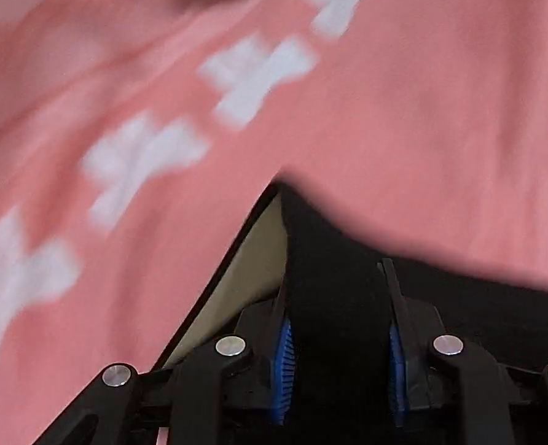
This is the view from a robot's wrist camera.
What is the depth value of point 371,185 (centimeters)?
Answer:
32.5 centimeters.
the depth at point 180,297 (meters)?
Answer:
0.247 meters.
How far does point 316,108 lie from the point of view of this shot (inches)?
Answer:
I'd say 13.8 inches.
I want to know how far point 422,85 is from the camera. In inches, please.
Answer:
Roughly 13.8 inches from the viewpoint.
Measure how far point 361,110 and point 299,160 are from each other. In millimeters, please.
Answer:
Approximately 87 millimeters.
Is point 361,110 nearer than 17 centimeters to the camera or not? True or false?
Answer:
False.
